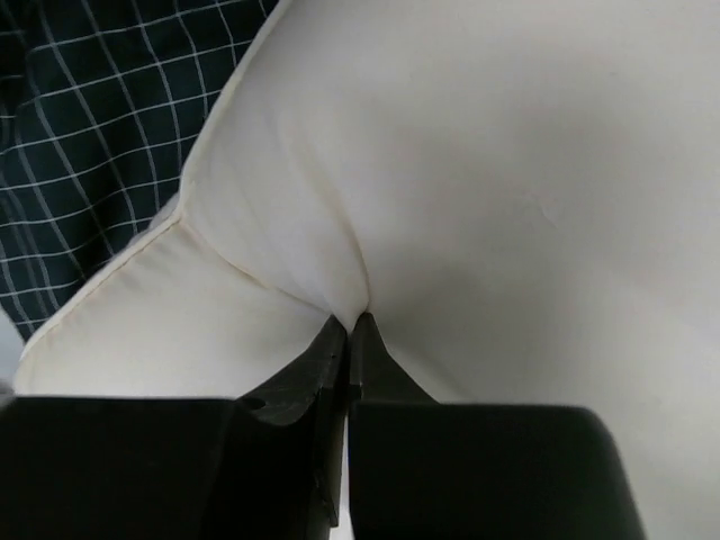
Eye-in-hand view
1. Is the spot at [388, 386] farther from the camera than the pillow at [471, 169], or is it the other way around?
the pillow at [471, 169]
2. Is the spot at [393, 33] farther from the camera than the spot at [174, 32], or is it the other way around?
the spot at [174, 32]
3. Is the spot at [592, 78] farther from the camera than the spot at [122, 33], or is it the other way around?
the spot at [122, 33]
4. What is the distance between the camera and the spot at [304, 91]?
approximately 6.2 in
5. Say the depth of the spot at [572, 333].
approximately 6.5 in
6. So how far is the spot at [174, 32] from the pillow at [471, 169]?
approximately 5.2 in
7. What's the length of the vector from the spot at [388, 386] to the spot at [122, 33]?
approximately 7.3 in
